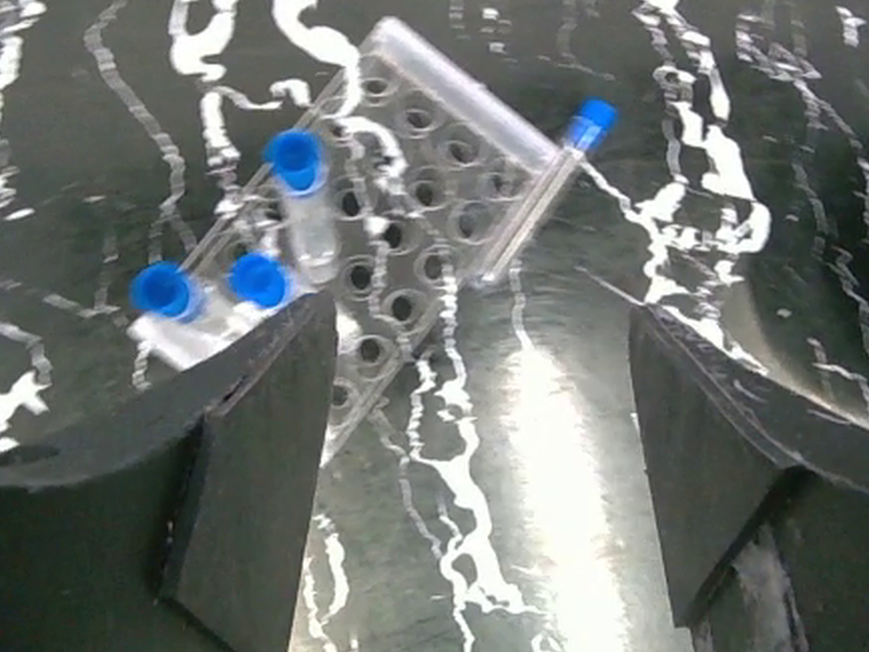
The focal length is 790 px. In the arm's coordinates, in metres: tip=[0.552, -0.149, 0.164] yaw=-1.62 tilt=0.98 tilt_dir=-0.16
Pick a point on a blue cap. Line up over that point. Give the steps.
Blue cap: pixel (296, 153)
Spot straight below the gripper: (420, 311)
Offset right in the picture: about -0.041 m
Offset up in the picture: about 0.042 m
Picture right, in the arm's axes = (cos(yaw), sin(yaw)) = (cos(-1.62), sin(-1.62)) = (-0.049, -0.999)
Picture up, in the arm's axes = (-sin(yaw), cos(yaw)) = (0.999, -0.049)
Move = offset right * picture right + offset up * picture up = -0.041 * (-0.049, -0.999) + 0.042 * (0.999, -0.049) = (0.044, 0.039) m
Target = tip + move = (0.552, -0.149) + (0.044, 0.039) = (0.596, -0.110) m
Length of the move = sqrt(0.044^2 + 0.039^2) = 0.059 m
Lined up before the move (within 0.02 m)? 0.059 >= 0.02, so no
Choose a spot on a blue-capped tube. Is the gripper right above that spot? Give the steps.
Blue-capped tube: pixel (595, 121)
Spot straight below the gripper: (420, 311)
Offset right in the picture: about 0.063 m
Offset up in the picture: about 0.074 m
Picture right, in the arm's axes = (cos(yaw), sin(yaw)) = (cos(-1.62), sin(-1.62)) = (-0.049, -0.999)
Picture up, in the arm's axes = (-sin(yaw), cos(yaw)) = (0.999, -0.049)
Move = offset right * picture right + offset up * picture up = 0.063 * (-0.049, -0.999) + 0.074 * (0.999, -0.049) = (0.071, -0.067) m
Target = tip + move = (0.552, -0.149) + (0.071, -0.067) = (0.623, -0.216) m
Length of the move = sqrt(0.071^2 + (-0.067)^2) = 0.098 m
Lined up (within 0.02 m)? 0.098 >= 0.02, so no
